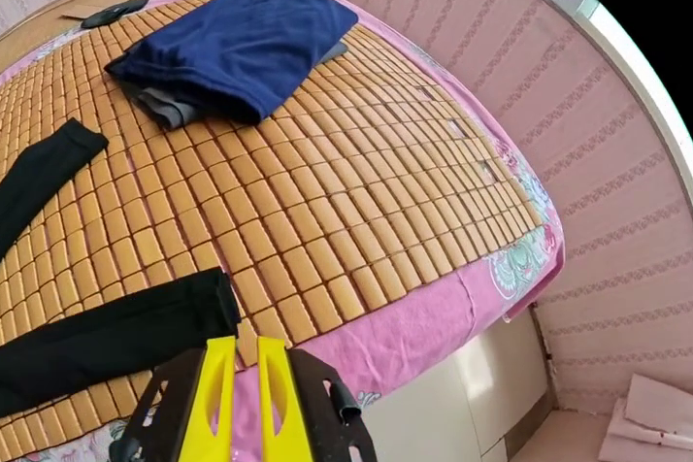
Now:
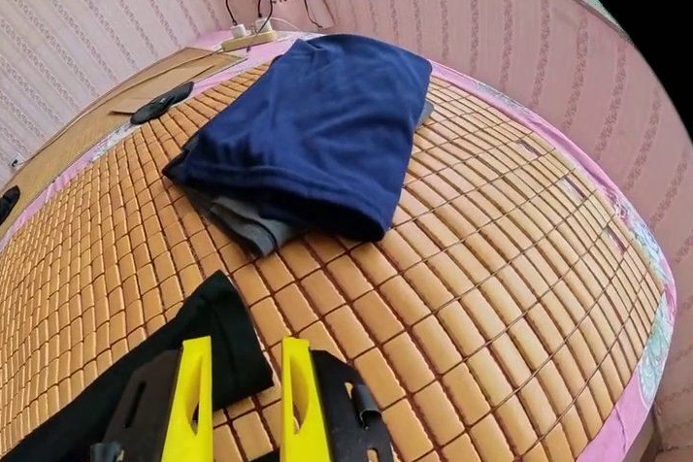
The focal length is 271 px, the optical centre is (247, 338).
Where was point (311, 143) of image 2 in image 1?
[227, 56]
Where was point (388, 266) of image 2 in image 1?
[261, 141]
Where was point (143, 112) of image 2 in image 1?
[94, 18]
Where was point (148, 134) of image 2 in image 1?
[95, 38]
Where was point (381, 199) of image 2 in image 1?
[268, 99]
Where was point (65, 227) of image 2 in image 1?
[5, 116]
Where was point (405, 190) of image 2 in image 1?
[293, 98]
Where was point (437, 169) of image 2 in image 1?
[328, 90]
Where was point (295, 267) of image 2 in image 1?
[194, 137]
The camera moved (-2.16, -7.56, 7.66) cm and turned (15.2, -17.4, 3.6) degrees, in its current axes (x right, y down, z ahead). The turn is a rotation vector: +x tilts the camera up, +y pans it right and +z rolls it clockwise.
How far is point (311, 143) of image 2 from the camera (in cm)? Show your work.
In image 1: (227, 56)
Lens distortion: too large to triangulate
Depth by eye ≈ 19.4 cm
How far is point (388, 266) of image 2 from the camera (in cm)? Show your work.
In image 1: (261, 141)
Lens distortion: too large to triangulate
Depth by eye ≈ 16.7 cm
